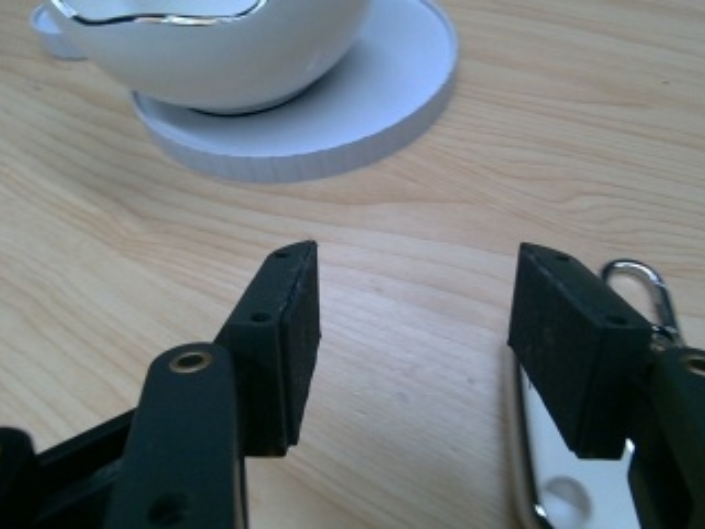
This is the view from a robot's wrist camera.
Question: Nearer to camera: the surface at (x=289, y=192), or the surface at (x=223, y=378)?
Answer: The surface at (x=223, y=378) is closer to the camera.

Question: What's the depth of the surface at (x=666, y=234) in this frame? Measure in cm.
Answer: That's 17.8 cm.

Question: Say whether the surface at (x=234, y=245) sits closer to the lens than the surface at (x=470, y=386) does. Write 1 for yes and 0 for no.
Answer: 0

Question: Distance of the surface at (x=527, y=42) from the lens? Measure in cm.
Answer: It's about 26.0 cm away.

